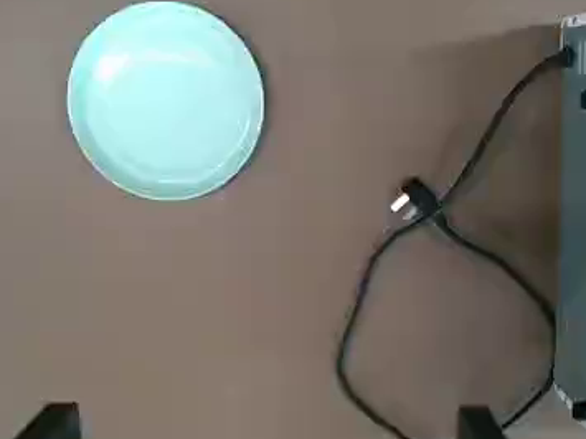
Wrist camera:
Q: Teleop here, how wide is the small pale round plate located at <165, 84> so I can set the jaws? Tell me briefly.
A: Roughly 18.5 cm.
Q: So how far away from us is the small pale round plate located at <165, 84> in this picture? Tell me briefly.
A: 60.7 cm or so.
